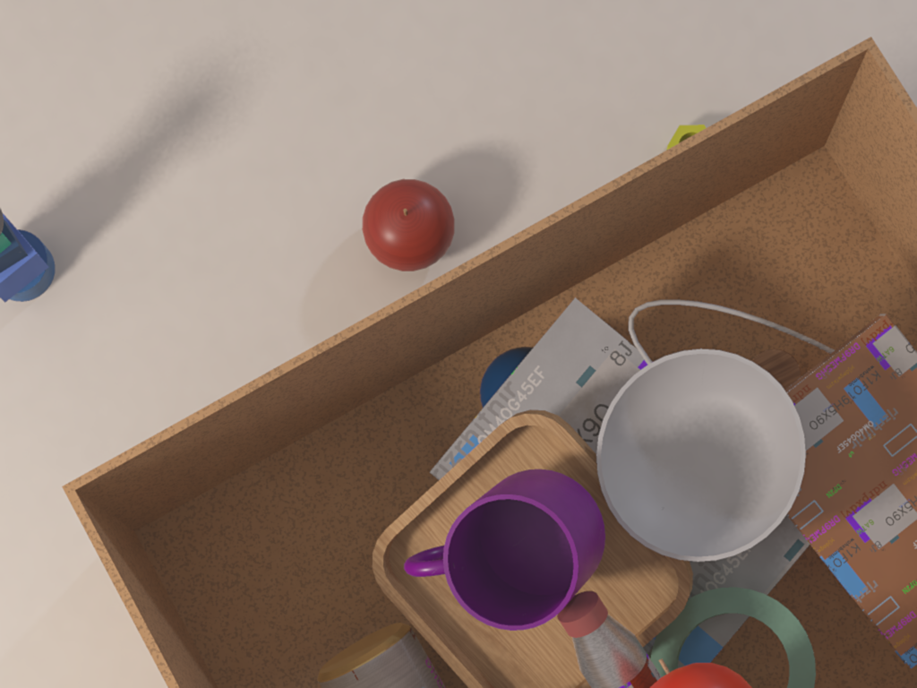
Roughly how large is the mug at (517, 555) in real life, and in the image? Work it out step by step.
True size ≈ 8.9 cm
Edge pixels: (472, 504), (563, 608)
Size in the image = √((563 - 472)² + (608 - 504)²) = 138 px
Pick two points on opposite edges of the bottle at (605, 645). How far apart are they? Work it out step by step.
True size ≈ 3.8 cm
Edge pixels: (578, 663), (628, 631)
Size in the image = √((628 - 578)² + (663 - 631)²) = 59 px
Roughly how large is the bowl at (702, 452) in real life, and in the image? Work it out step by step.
True size ≈ 13.8 cm
Edge pixels: (654, 549), (748, 360)
Size in the image = √((748 - 654)² + (549 - 360)²) = 211 px
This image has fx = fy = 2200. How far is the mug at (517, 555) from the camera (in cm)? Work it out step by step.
Distance from the camera = focal length · true size / size in the image = 2200 · 8.9 / 138 = 141.9 cm
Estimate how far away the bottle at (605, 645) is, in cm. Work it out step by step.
Distance from the camera = focal length · true size / size in the image = 2200 · 3.8 / 59 = 141.7 cm
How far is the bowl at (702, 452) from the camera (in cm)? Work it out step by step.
Distance from the camera = focal length · true size / size in the image = 2200 · 13.8 / 211 = 143.9 cm
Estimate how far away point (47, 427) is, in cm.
163.0
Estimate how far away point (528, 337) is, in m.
1.63
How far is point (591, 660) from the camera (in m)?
1.41
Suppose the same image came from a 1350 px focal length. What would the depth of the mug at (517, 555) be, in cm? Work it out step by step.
Distance from the camera = focal length · true size / size in the image = 1350 · 8.9 / 138 = 87.1 cm
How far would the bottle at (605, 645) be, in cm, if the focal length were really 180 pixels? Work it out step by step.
Distance from the camera = focal length · true size / size in the image = 180 · 3.8 / 59 = 11.6 cm
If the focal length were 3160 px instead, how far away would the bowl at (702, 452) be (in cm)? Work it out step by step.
Distance from the camera = focal length · true size / size in the image = 3160 · 13.8 / 211 = 206.7 cm
